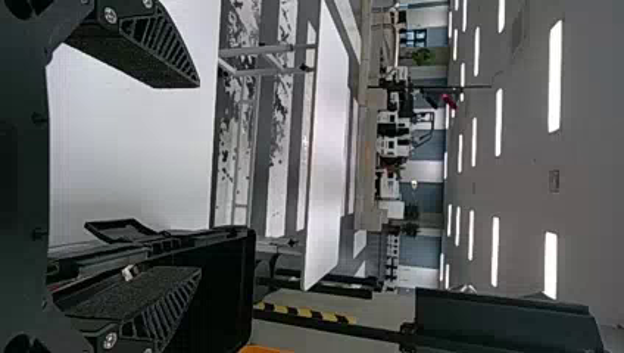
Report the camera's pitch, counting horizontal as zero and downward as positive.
17 deg
